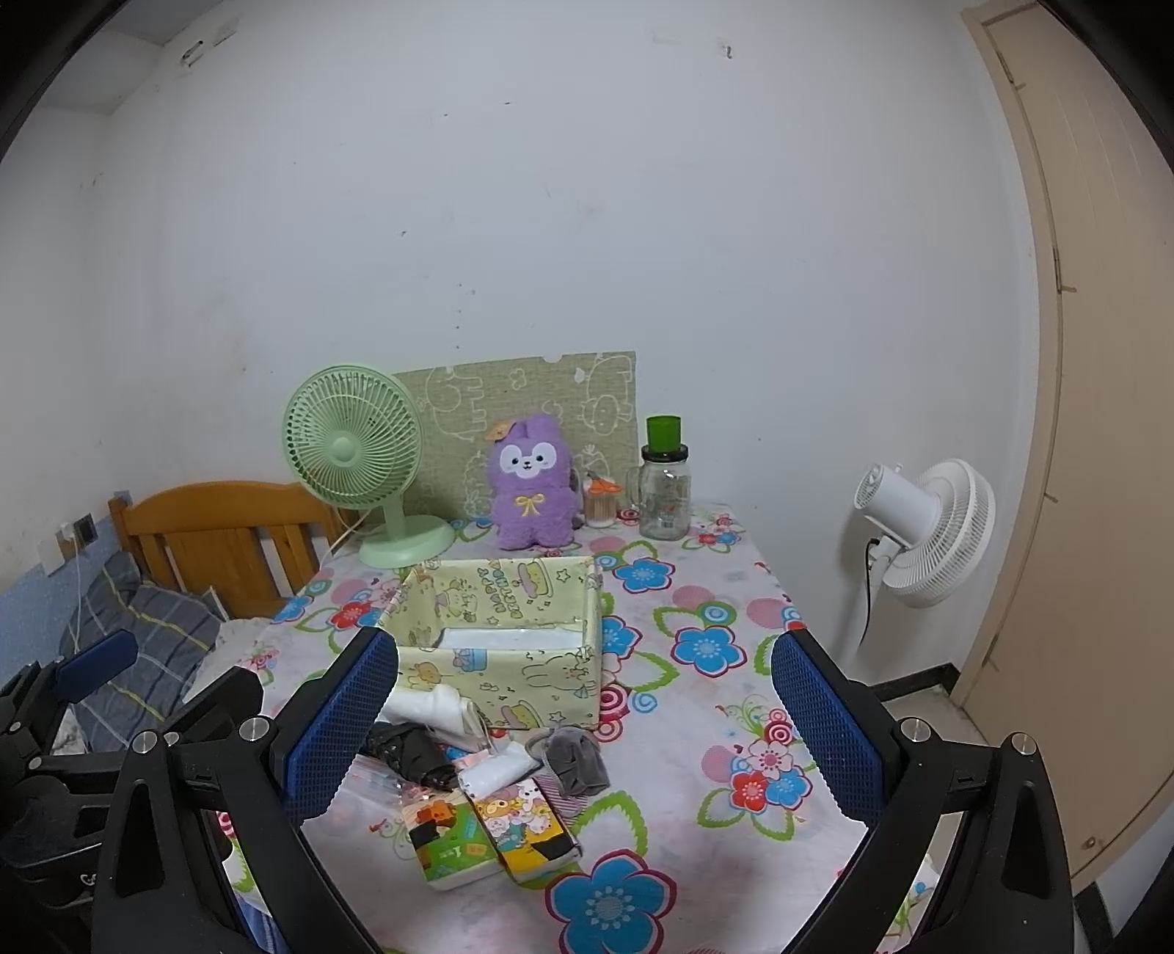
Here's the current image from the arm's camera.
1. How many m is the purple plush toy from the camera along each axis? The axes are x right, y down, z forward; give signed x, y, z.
[-0.073, 0.004, 0.694]
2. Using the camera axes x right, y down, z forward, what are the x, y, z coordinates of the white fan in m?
[0.624, 0.033, 0.623]
